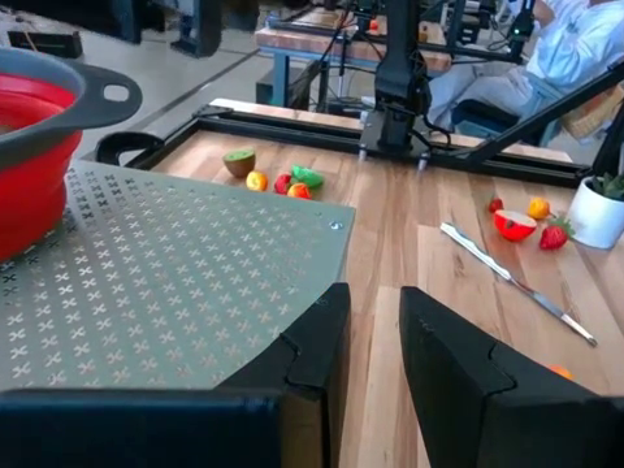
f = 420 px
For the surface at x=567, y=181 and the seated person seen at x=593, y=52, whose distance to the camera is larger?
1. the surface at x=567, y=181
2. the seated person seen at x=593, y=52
2
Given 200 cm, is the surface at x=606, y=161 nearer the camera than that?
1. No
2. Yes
2
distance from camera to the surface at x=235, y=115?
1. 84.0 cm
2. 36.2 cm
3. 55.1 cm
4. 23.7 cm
1
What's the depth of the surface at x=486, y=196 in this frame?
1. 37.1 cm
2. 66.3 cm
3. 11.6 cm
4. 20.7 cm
2
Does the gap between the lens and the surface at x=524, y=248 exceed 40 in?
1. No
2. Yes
1
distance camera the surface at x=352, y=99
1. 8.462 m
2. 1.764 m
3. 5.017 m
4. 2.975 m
4
